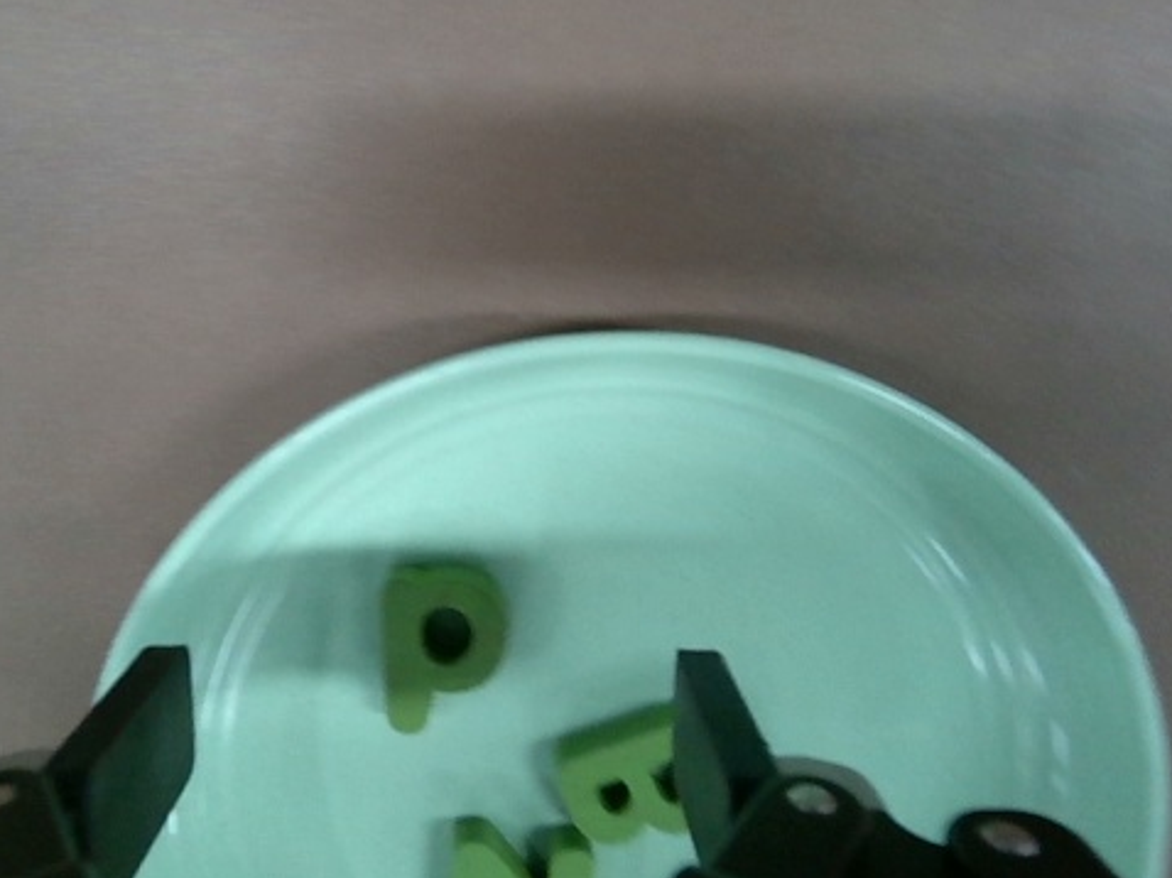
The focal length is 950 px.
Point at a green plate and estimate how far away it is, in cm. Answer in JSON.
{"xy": [665, 491], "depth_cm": 18.5}
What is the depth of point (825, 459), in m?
0.18
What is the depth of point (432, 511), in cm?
18.7
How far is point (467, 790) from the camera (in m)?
0.20
